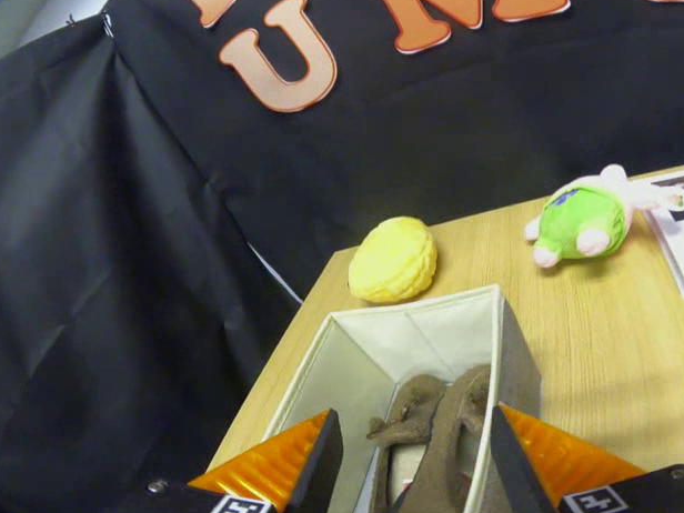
- I'm trying to tell which is farther from the camera, pixel column 327, row 80 or pixel column 569, row 166.
- pixel column 327, row 80
- I'm trying to tell which is farther from the camera, pixel column 310, row 298 or pixel column 379, row 329.
- pixel column 310, row 298
- I'm trying to tell which is farther from the camera, pixel column 384, row 496 or pixel column 212, row 349.
- pixel column 212, row 349
- Compute the norm of the vector from pixel column 379, row 329 to pixel column 327, row 80.
- approx. 65.8 cm
- Compute the norm of the vector from pixel column 212, row 349 to pixel column 384, row 496.
- approx. 74.6 cm
- Give me the range from the camera to pixel column 114, row 287.
- approx. 80.9 cm
